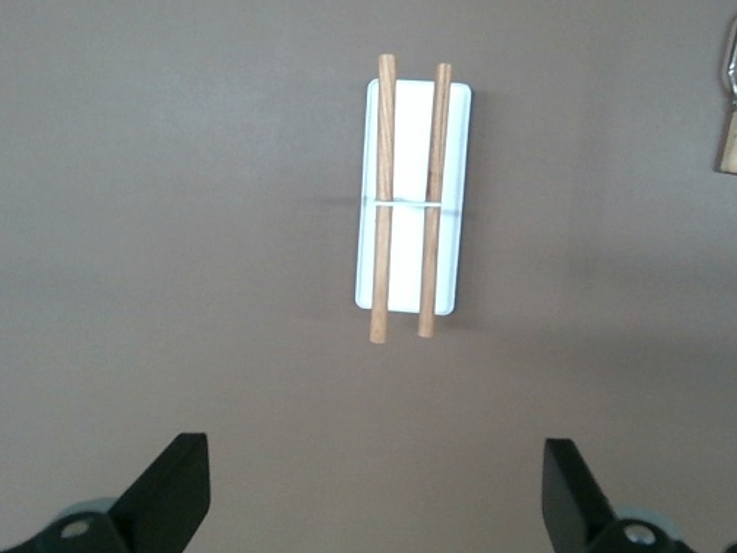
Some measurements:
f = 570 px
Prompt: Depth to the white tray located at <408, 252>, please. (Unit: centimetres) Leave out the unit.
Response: 56.2

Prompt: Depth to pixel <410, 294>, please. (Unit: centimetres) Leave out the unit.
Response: 57.8

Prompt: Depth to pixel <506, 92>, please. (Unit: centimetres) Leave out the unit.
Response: 56.6

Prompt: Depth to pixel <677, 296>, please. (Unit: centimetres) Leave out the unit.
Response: 57.5

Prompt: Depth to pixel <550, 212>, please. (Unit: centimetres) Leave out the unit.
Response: 58.0

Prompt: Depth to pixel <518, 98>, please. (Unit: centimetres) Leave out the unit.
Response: 56.6

